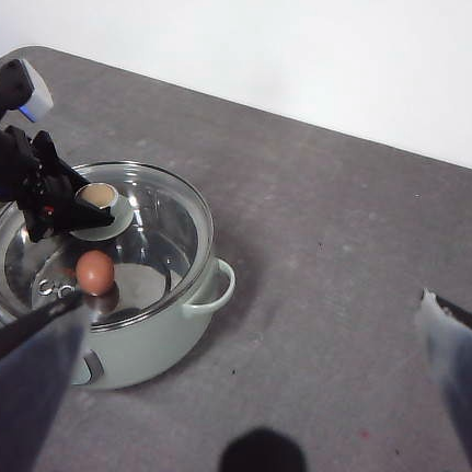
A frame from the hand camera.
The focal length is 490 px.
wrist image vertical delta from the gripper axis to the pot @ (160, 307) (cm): 19.0 down
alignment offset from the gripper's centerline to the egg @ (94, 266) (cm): 16.6 left, 17.2 down
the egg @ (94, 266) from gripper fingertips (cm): 41.9
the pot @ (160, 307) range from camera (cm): 47.7
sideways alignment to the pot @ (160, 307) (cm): 9.1 left
